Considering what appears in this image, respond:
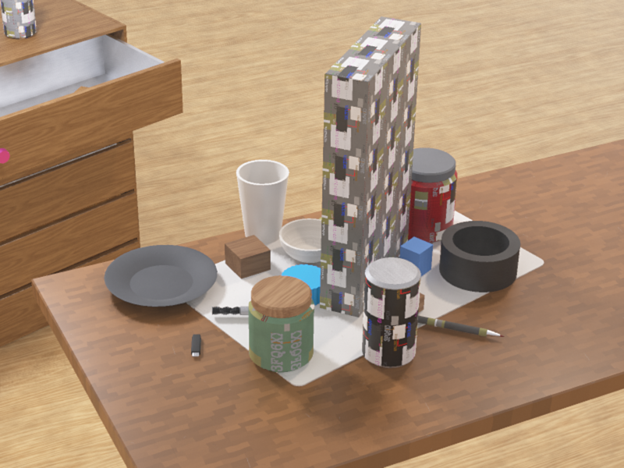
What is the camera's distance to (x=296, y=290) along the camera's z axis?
153.6 cm

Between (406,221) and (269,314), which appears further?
(406,221)

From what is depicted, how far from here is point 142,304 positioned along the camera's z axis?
5.396 ft

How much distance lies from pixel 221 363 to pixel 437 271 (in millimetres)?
349

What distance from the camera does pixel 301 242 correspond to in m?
1.797

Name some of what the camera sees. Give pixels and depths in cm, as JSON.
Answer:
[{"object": "can", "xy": [391, 312], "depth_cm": 151.8}, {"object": "jar", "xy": [432, 194], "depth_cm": 176.5}]

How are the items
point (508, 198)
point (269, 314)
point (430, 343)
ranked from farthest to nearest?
point (508, 198)
point (430, 343)
point (269, 314)

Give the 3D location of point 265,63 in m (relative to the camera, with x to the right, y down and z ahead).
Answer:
(-0.147, -0.539, 4.082)

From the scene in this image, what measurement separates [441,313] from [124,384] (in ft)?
1.373

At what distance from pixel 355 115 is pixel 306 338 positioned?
0.886 feet

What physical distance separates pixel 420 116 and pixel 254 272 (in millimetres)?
2114

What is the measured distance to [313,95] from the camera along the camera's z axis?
3886mm

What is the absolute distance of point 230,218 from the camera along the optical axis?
3.264 metres

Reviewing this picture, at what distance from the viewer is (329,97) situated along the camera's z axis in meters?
1.512

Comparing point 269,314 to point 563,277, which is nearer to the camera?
point 269,314

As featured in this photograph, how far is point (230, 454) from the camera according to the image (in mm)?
1430

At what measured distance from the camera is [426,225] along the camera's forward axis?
5.875 ft

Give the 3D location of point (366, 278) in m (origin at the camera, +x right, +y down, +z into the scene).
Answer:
(0.065, 0.052, 1.520)
